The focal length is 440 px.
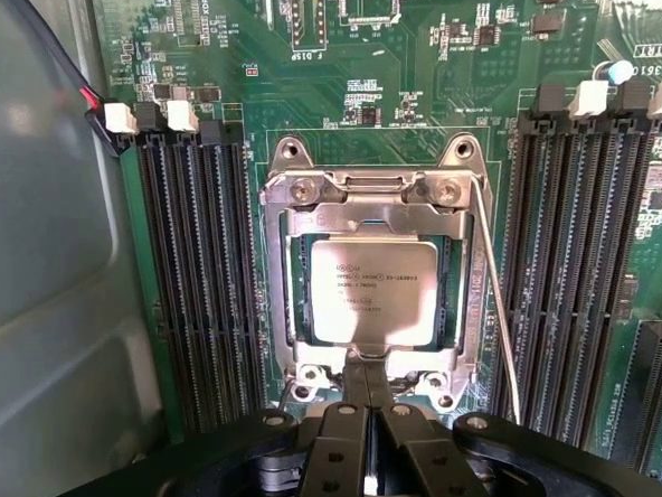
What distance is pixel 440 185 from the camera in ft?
0.45

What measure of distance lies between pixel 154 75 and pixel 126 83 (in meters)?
0.01

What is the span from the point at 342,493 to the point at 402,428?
0.103ft

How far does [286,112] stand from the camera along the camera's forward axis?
0.14 metres

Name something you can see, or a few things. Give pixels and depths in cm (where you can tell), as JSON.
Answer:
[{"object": "green board", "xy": [351, 85], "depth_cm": 13.9}, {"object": "cpu", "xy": [374, 291], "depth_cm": 15.1}, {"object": "thin wire lever", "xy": [501, 313]}]

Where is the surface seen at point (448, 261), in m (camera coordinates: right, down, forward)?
(0.039, 0.004, 0.147)

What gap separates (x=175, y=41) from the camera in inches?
5.60

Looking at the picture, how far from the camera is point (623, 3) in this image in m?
0.12

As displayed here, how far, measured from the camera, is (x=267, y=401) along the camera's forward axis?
18.0 centimetres

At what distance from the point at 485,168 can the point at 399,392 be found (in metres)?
0.09

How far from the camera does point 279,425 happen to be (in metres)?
0.10

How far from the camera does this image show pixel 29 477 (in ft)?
0.41

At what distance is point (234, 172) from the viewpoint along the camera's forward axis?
0.492 feet

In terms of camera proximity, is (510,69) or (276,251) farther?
(276,251)

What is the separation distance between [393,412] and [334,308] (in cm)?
4.9

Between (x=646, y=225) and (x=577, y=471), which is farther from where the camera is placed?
(x=646, y=225)

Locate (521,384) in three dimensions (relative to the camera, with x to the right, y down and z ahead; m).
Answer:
(0.070, 0.050, 0.159)
